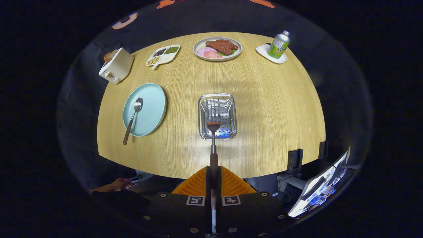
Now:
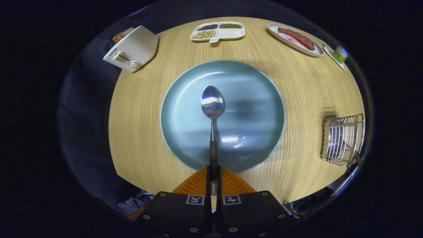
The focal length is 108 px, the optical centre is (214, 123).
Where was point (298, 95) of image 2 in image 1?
[188, 94]
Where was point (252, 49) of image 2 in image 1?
[174, 70]
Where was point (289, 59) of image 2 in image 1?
[194, 71]
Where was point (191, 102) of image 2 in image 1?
[137, 103]
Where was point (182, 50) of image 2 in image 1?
[141, 72]
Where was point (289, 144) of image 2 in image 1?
[178, 123]
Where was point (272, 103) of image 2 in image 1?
[165, 100]
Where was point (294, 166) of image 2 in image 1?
[183, 138]
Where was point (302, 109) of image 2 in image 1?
[189, 102]
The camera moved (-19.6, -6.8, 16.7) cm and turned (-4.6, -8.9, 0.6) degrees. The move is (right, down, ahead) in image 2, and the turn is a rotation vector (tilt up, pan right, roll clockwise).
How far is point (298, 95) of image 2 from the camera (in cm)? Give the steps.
Match in image 1: (188, 94)
Lens distortion: too large to triangulate
Estimated depth ≈ 15.7 cm
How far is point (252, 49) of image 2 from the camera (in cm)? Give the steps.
Match in image 1: (174, 70)
Lens distortion: too large to triangulate
Estimated depth ≈ 18.2 cm
